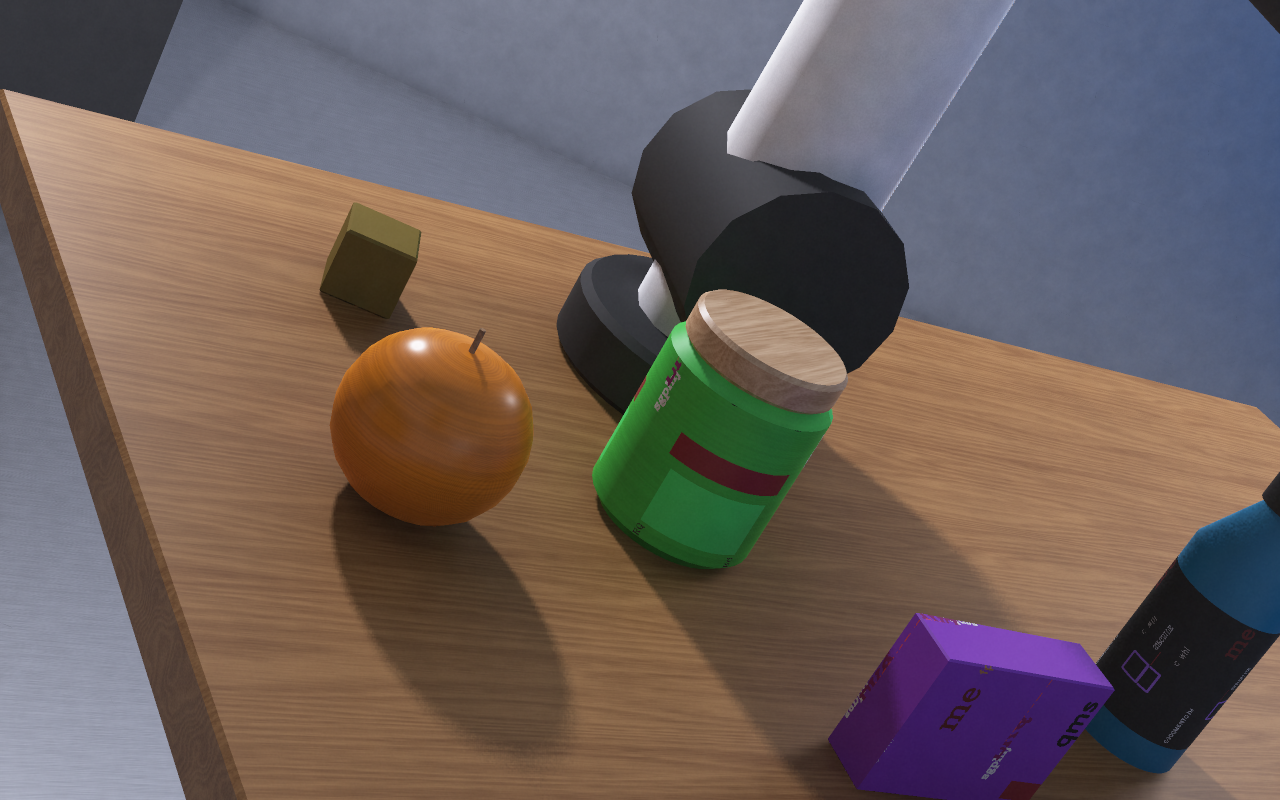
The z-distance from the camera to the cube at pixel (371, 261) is 799 millimeters.
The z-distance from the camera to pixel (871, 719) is 677 millimeters.
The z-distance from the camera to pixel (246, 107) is 3264 millimeters.
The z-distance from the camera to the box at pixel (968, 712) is 671 millimeters.
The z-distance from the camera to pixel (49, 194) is 761 millimeters.
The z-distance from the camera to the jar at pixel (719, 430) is 720 millimeters.
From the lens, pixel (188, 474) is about 639 millimeters away.
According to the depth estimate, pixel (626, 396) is 842 millimeters from the camera.
